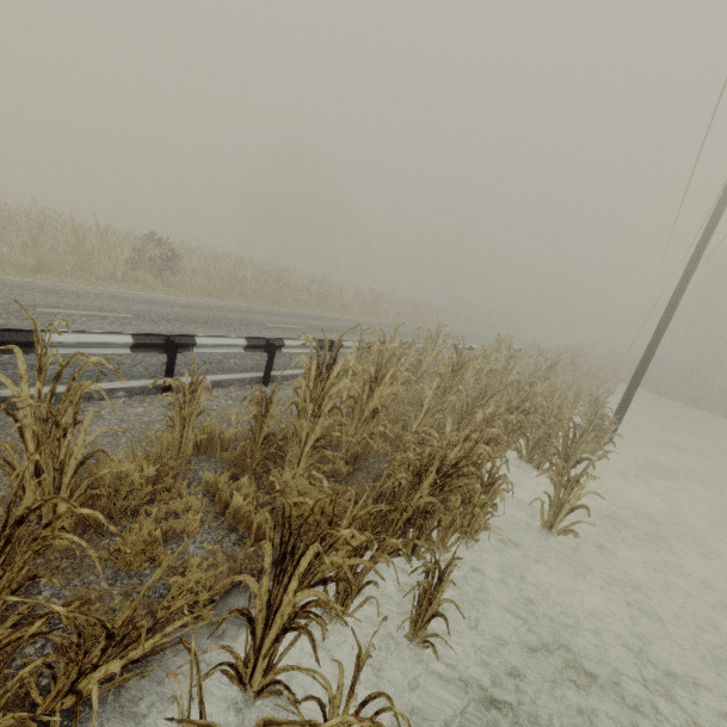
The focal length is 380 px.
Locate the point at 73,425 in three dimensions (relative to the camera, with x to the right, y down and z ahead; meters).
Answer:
(-2.22, 0.47, 2.97)

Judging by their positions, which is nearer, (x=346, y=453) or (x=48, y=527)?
(x=48, y=527)

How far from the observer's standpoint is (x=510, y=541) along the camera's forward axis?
573 centimetres

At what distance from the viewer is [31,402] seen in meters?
2.85

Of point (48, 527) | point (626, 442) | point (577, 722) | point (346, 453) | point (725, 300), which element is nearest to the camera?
point (48, 527)

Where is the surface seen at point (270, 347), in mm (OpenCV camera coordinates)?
(-1820, -306, 7536)

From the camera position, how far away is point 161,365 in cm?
680

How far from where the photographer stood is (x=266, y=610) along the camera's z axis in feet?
8.31

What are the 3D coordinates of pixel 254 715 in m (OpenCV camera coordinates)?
(-0.77, 2.51, 2.72)

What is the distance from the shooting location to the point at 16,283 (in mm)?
9339

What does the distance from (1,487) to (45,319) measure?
16.4ft

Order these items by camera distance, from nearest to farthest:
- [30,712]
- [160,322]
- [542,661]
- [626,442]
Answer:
[30,712] → [542,661] → [160,322] → [626,442]

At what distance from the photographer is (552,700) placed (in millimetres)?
3456

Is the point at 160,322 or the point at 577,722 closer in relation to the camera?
the point at 577,722

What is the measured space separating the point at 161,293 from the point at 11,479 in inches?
507

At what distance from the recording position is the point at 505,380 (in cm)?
1109

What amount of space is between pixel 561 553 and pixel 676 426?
22658mm

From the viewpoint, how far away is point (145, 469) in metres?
3.45

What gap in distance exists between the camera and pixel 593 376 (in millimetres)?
21393

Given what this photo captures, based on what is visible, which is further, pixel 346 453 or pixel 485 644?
pixel 346 453

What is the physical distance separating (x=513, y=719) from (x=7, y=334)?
255 inches
